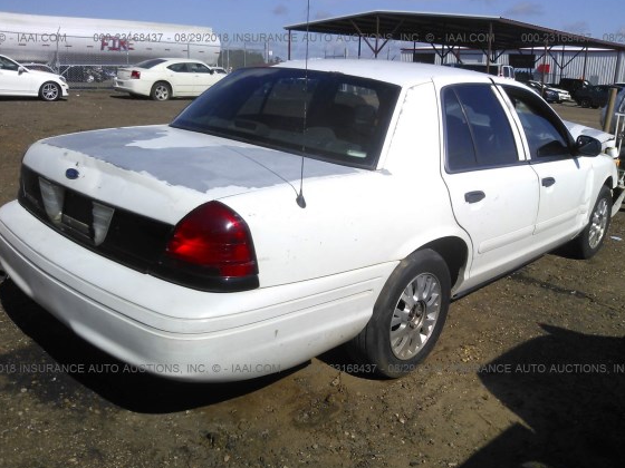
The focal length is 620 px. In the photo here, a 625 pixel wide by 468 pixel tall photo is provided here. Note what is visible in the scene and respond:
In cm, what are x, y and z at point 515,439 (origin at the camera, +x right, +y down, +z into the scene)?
(97, 99, 299)

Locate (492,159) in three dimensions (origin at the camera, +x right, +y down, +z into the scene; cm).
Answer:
(112, -46, 387)

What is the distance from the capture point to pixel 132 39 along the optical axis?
29147 millimetres

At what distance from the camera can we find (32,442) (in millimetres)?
2665

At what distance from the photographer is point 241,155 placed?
3.13 m

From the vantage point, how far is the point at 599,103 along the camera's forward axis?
34.2 metres

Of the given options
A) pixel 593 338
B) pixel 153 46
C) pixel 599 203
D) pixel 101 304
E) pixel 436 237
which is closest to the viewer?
pixel 101 304

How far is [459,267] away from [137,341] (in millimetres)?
2061

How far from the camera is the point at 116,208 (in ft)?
8.69

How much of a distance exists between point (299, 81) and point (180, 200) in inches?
60.7

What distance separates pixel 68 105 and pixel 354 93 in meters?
15.8

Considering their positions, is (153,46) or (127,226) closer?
(127,226)

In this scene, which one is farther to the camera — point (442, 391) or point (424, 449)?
point (442, 391)

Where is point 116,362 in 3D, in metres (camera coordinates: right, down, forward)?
(-1.05, 0.69, 3.28)

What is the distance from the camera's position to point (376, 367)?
3.25 m

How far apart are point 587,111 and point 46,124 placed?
90.4 feet

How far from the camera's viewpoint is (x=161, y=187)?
257 cm

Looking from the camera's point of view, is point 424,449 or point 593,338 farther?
point 593,338

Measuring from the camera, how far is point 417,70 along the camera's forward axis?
3.76 metres

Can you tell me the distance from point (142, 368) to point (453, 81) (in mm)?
2475

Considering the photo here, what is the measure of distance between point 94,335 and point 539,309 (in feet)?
10.6

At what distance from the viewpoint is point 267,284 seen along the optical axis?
2.52m

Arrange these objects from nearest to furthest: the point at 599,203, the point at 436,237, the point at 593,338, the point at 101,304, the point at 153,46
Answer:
the point at 101,304 → the point at 436,237 → the point at 593,338 → the point at 599,203 → the point at 153,46
